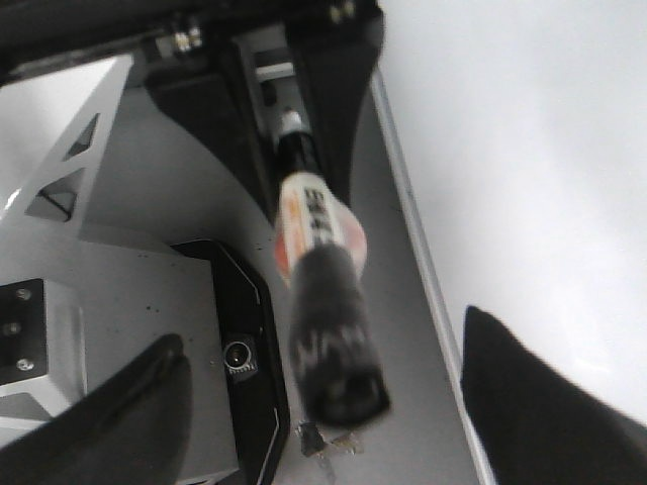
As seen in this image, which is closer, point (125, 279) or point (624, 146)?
point (624, 146)

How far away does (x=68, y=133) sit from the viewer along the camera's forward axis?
462mm

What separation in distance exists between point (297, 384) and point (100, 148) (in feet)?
1.55

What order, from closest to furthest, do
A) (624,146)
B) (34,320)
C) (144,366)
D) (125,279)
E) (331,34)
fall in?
(144,366)
(331,34)
(624,146)
(34,320)
(125,279)

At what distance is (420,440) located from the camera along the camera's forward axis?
3.389 ft

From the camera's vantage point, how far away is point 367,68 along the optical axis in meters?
0.14

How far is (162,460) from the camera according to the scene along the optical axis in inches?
3.80

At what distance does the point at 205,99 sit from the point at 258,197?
0.04 meters

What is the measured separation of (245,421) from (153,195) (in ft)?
1.87

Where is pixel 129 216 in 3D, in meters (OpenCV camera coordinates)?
(-0.442, -0.033, 1.160)

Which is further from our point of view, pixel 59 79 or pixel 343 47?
pixel 59 79

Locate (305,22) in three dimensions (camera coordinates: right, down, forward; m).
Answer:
(-0.004, -0.054, 0.130)

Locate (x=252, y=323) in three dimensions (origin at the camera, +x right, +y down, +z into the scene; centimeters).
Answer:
(-13.4, 18.2, 97.8)

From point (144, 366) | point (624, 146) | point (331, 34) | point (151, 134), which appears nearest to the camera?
point (144, 366)

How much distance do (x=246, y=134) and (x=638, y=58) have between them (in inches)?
11.09

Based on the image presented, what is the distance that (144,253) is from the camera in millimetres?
705

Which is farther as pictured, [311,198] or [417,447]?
[417,447]

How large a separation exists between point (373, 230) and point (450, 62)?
0.74 m

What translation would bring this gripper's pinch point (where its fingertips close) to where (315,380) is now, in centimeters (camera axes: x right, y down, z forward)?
(-0.4, -0.2, -1.8)

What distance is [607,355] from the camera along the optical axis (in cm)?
33.2

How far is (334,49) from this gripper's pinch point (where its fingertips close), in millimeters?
83

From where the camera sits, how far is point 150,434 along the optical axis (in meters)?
0.09

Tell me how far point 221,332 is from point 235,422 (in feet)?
0.52

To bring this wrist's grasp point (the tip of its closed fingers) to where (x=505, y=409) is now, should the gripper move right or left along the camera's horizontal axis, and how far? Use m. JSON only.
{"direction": "right", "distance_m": 0.032}

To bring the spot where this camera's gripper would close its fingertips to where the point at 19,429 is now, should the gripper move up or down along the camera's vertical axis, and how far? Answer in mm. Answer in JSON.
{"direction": "down", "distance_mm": 150}

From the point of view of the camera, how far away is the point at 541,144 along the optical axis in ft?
1.20

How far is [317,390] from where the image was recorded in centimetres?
9.8
